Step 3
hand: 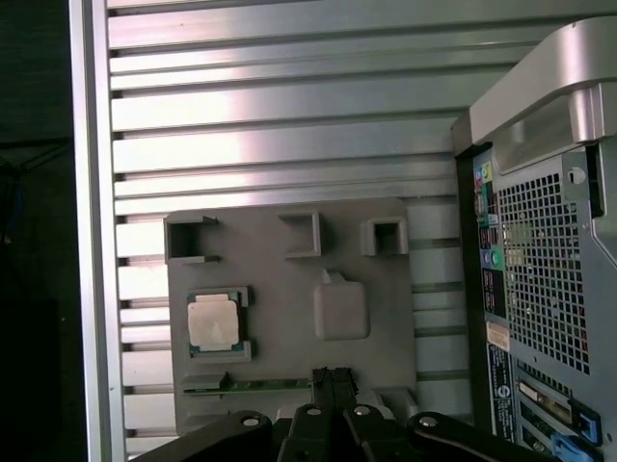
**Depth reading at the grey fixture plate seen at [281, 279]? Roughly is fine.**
343 mm.

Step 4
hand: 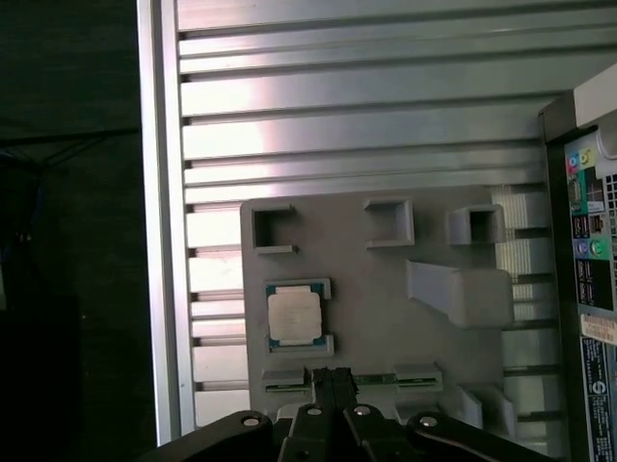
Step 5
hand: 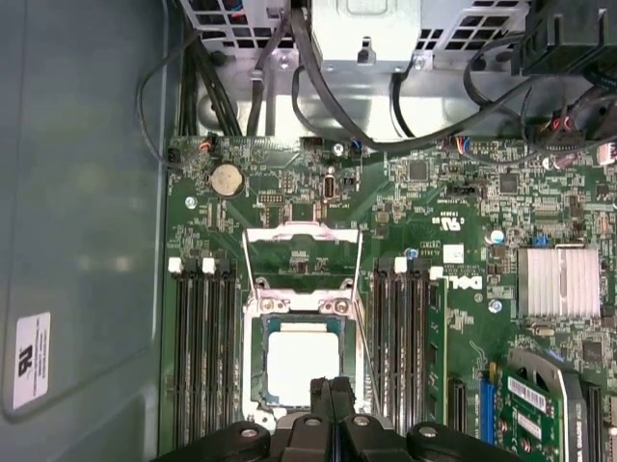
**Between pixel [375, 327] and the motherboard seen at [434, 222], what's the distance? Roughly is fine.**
76 mm.

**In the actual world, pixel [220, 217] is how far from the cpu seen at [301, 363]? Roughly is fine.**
105 mm.

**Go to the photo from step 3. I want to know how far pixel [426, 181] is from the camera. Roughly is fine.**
348 mm.

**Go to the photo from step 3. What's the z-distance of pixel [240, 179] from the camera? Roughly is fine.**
354 mm.

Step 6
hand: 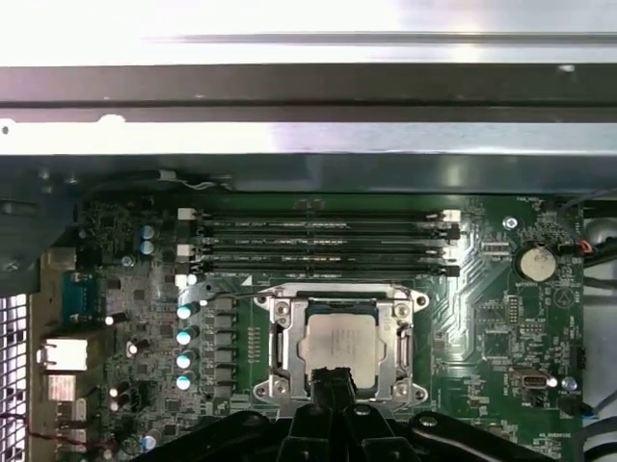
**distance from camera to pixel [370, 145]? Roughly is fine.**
78 mm.

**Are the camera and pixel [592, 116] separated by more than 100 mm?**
No.

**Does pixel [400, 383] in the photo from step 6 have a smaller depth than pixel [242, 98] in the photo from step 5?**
Yes.

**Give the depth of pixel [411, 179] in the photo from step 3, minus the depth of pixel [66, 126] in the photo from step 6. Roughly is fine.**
268 mm.

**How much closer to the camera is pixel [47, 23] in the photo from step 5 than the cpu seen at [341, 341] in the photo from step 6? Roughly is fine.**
83 mm.

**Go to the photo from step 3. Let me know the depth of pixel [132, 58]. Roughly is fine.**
362 mm.

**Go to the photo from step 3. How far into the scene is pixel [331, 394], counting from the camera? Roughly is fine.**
137 mm.

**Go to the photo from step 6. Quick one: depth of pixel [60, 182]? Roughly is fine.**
173 mm.

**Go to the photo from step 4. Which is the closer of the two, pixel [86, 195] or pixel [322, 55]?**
Pixel [322, 55].

